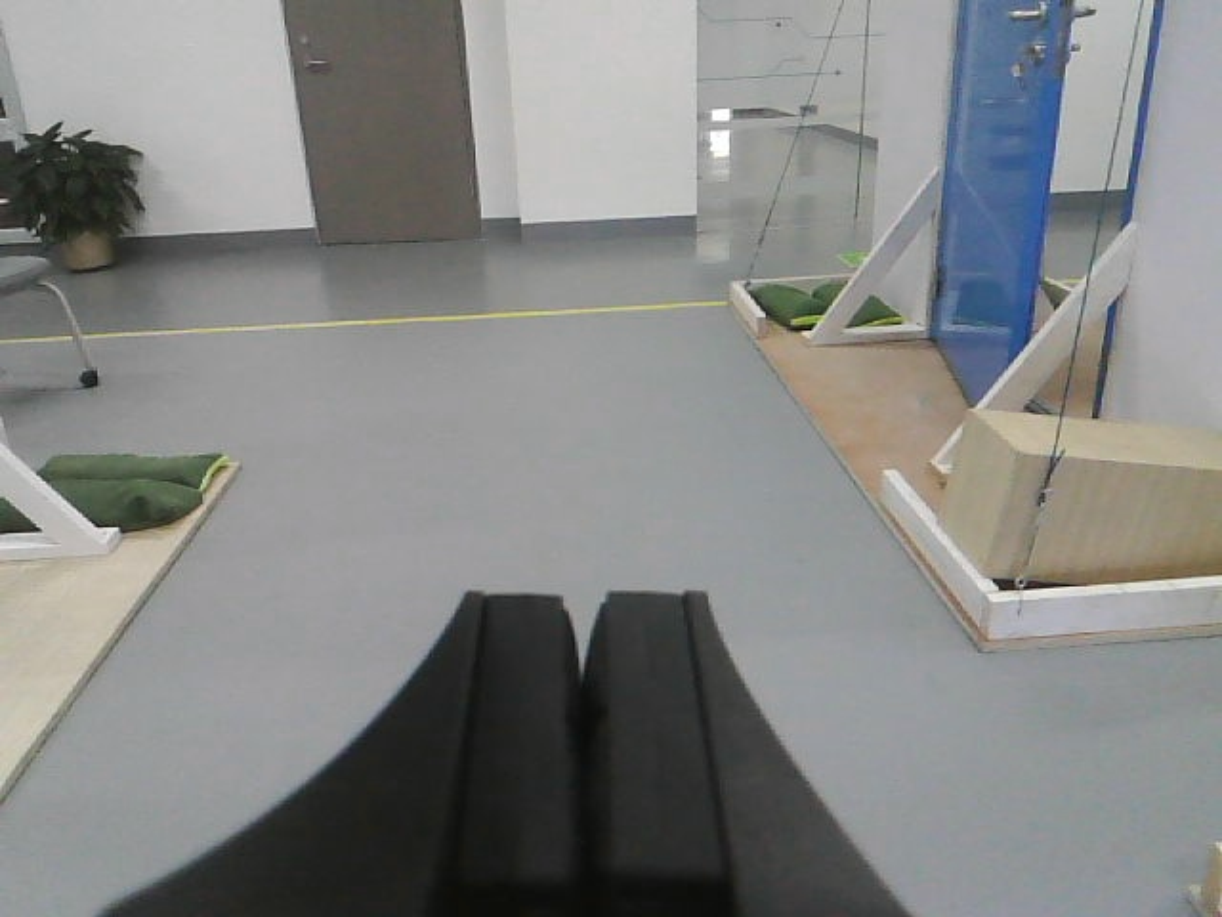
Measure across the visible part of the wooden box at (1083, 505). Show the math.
Actual span ≈ 28.8 cm
Edge pixels: (1077, 582), (1090, 421)
Span in pixels = √((1090 - 1077)² + (582 - 421)²) = 162 px
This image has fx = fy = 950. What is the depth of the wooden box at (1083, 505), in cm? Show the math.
Distance = focal length · actual span / span in pixels = 950 · 28.8 / 162 = 168.9 cm
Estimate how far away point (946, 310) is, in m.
2.887
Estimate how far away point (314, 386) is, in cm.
304.5
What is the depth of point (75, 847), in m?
1.284
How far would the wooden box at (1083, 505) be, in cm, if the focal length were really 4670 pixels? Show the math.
Distance = focal length · actual span / span in pixels = 4670 · 28.8 / 162 = 830.2 cm
